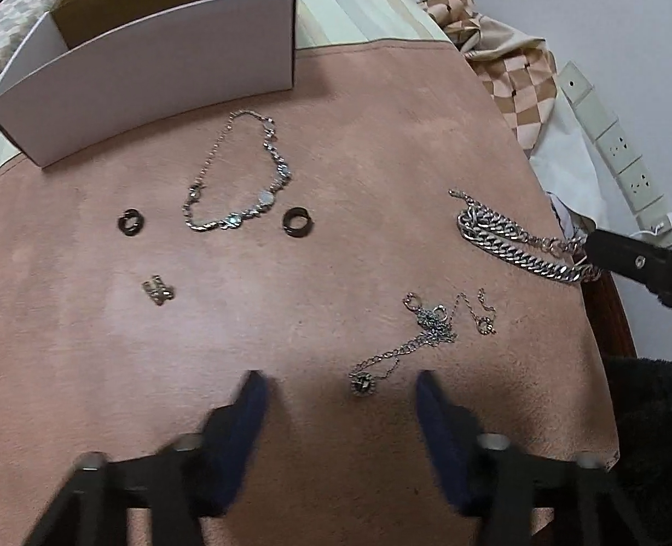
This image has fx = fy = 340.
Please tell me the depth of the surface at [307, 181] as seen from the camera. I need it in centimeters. 15.8cm
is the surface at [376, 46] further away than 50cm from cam no
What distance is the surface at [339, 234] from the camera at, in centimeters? 15.1cm
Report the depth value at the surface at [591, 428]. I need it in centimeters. 12.9cm
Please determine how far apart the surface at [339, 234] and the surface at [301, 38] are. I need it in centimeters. 16.3cm
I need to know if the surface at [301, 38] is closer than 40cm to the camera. yes
